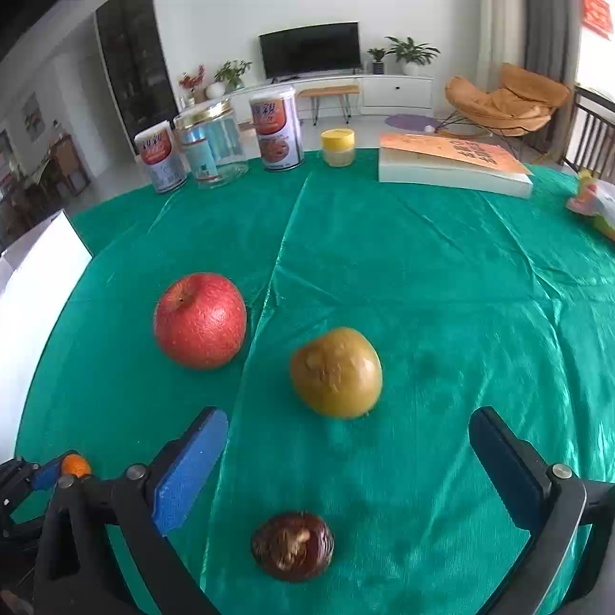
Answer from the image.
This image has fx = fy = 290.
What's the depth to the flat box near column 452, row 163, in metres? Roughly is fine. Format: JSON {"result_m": 0.31}
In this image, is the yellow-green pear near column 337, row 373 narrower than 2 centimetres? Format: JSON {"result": false}
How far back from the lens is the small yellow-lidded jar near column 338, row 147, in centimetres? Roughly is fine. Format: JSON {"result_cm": 34}
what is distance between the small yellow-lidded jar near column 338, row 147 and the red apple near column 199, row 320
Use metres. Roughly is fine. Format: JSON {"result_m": 0.31}
